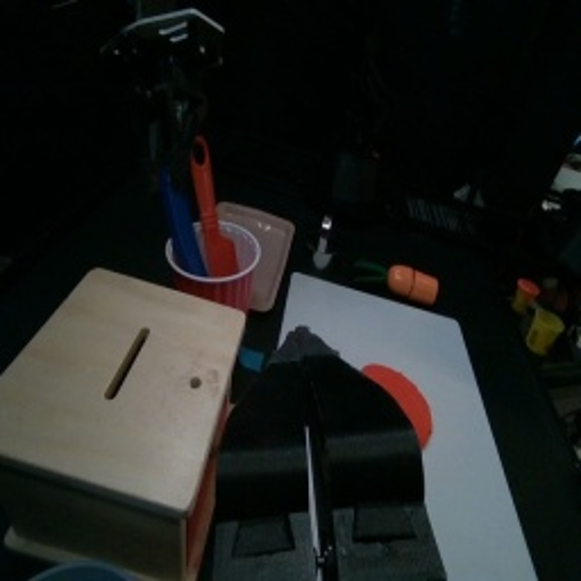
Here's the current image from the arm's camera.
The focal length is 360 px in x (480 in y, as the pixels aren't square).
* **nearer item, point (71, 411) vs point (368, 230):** Point (71, 411)
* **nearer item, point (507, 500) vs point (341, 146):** Point (507, 500)
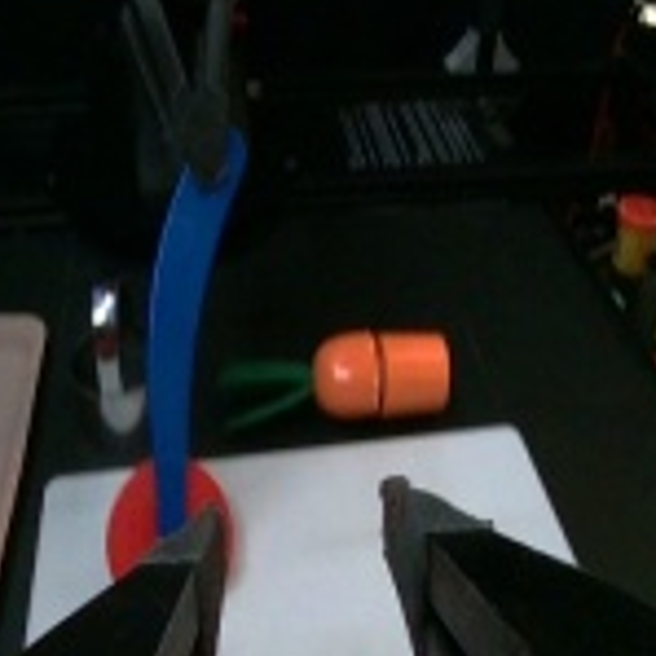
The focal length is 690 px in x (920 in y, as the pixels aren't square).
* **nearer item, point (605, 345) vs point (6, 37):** Point (605, 345)
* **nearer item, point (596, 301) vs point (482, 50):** Point (596, 301)
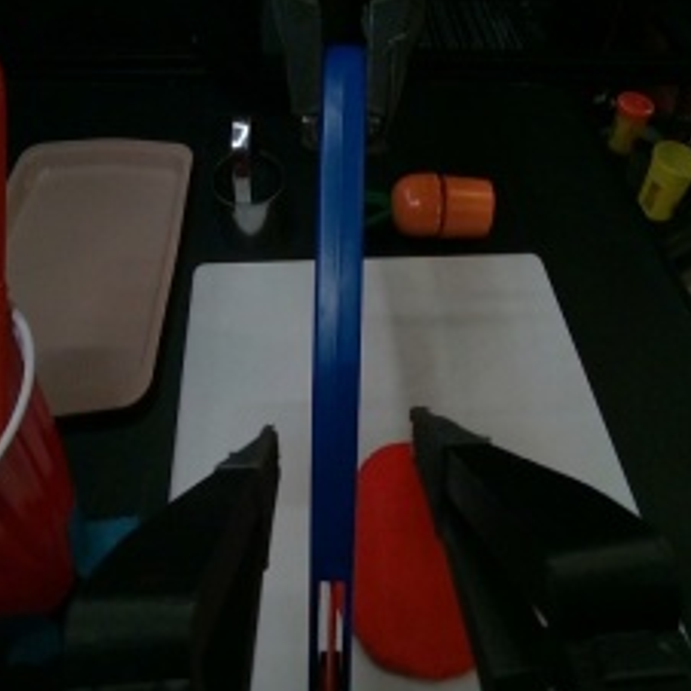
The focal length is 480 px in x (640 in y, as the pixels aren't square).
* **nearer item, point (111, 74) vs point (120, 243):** Point (120, 243)
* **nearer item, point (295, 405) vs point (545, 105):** Point (295, 405)
